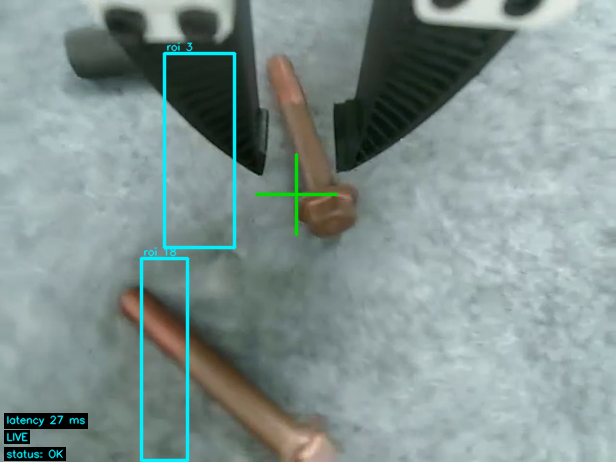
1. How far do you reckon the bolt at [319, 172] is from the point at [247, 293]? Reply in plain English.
Around 1.7 inches, point to point.
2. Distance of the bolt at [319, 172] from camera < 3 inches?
no
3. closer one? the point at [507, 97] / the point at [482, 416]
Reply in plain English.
Closer: the point at [482, 416]
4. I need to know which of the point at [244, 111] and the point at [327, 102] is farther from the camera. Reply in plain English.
The point at [327, 102] is farther.
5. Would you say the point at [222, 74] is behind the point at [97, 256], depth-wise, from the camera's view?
no
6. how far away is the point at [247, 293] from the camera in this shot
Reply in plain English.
Maybe 5.3 inches.
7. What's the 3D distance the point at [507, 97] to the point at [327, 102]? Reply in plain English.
Just about 2.6 inches.
